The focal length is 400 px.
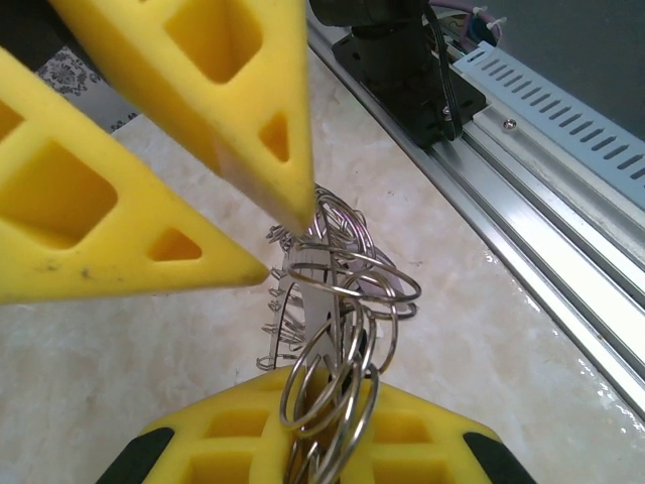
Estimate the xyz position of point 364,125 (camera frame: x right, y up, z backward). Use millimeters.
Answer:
(48, 118, -391)

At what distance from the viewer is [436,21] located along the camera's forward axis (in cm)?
30.6

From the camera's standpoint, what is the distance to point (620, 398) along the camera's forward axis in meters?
0.218

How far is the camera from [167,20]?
5.0cm

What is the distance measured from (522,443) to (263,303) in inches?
8.16

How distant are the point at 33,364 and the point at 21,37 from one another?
0.429m

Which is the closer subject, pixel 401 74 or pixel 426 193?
pixel 426 193

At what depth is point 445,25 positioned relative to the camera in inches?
16.34

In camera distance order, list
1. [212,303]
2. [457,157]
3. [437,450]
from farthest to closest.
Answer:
[212,303] → [457,157] → [437,450]

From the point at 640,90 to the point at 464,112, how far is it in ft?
0.415

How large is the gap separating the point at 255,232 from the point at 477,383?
0.228 metres

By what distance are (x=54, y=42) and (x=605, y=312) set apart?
0.965 ft

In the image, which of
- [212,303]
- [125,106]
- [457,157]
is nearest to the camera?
[457,157]

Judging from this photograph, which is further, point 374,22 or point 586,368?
point 374,22

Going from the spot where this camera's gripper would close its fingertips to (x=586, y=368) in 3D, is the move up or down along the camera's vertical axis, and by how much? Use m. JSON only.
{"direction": "down", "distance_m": 0.038}

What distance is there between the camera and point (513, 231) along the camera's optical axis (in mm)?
285

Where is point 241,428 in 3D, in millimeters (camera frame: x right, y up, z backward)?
(-13, -33, -71)

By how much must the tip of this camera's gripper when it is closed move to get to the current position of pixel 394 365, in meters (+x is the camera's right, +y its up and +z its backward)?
(0.053, -0.048, -0.178)

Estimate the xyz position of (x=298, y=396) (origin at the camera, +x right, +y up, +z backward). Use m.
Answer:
(-0.003, -0.029, -0.075)

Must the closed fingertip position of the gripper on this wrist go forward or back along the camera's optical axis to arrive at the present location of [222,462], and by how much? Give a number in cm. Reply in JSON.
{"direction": "back", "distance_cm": 3.5}

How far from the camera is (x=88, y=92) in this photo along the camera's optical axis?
0.595m

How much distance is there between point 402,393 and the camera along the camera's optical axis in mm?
78

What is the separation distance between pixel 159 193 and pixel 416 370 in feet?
0.814

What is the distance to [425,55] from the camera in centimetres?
36.2

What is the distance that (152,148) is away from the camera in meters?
0.514

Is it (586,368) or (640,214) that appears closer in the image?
(586,368)

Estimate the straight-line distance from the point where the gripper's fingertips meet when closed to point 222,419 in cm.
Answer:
3.1
